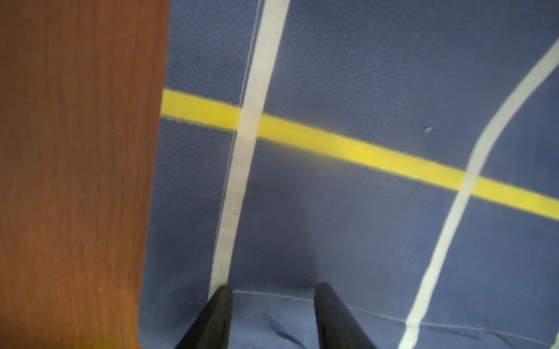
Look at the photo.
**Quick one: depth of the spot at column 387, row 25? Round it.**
around 8 centimeters

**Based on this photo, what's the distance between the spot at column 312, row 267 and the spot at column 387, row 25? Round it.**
around 11 centimeters

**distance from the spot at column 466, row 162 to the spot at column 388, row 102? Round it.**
around 5 centimeters

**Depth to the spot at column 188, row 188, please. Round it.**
around 9 centimeters

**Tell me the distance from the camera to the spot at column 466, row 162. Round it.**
around 9 centimeters

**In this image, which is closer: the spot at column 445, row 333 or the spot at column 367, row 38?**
the spot at column 367, row 38

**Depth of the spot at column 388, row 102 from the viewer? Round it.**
around 8 centimeters

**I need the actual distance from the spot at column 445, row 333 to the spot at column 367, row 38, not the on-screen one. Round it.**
around 15 centimeters

